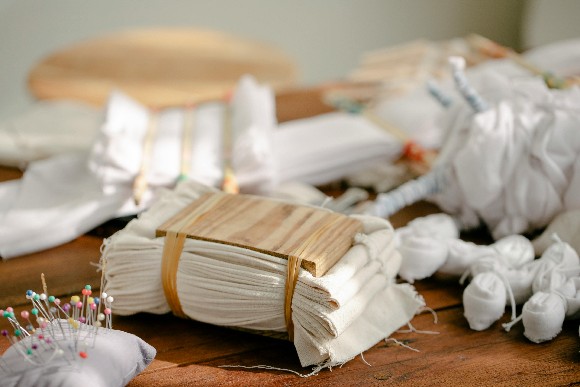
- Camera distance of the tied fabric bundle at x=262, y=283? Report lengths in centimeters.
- 37.4 centimeters.
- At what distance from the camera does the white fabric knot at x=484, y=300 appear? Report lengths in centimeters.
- 39.3 centimeters.
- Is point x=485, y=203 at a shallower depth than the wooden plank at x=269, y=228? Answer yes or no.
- No.
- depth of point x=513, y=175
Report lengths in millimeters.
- 466 millimeters.
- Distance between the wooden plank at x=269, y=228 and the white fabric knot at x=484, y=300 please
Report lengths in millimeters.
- 115 millimeters.
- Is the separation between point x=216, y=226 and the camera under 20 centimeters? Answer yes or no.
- No.
